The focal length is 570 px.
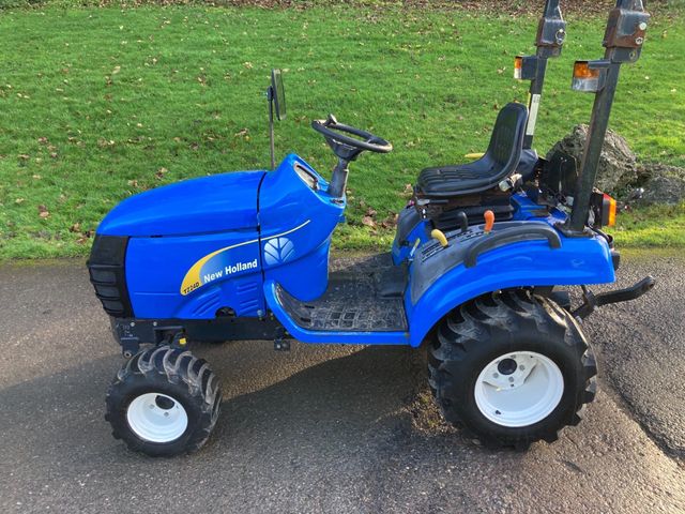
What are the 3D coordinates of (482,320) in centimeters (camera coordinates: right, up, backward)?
(64, -29, -260)

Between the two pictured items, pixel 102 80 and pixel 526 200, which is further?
pixel 102 80

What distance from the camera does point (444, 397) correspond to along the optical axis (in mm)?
2643

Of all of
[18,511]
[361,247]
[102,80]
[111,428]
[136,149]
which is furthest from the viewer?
[102,80]

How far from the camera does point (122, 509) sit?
2.45 m

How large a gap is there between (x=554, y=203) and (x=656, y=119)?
586cm

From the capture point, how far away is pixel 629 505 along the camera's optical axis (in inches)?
96.3

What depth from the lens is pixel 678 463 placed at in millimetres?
2684

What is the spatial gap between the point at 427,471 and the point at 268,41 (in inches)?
365

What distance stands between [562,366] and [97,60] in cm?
923

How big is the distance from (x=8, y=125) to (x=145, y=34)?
3.92 meters

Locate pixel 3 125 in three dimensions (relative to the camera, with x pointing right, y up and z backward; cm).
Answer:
(-440, 170, -741)

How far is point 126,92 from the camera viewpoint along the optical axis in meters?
8.36

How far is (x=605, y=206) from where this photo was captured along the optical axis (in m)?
2.63

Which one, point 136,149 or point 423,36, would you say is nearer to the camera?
point 136,149

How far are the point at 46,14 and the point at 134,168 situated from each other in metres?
7.31

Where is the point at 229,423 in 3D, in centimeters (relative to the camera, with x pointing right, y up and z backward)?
(-59, -87, -298)

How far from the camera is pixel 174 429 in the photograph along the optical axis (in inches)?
108

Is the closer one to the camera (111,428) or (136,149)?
(111,428)

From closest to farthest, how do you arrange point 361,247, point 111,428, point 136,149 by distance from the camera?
point 111,428 → point 361,247 → point 136,149

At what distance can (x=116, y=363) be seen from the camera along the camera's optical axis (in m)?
3.49

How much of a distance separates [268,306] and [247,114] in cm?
547

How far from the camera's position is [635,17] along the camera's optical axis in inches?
84.8
